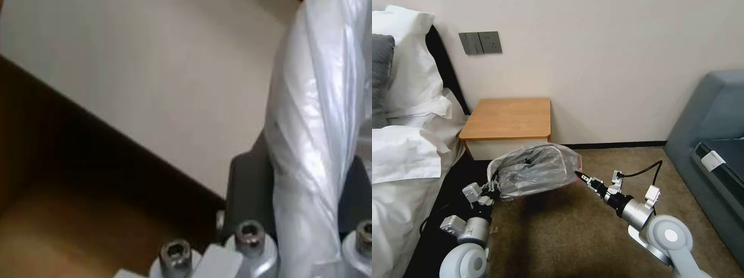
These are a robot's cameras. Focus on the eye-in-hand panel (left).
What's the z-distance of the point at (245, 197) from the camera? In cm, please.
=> 11.3 cm
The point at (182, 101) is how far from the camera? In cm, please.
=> 29.6 cm
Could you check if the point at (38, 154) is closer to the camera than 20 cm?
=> no
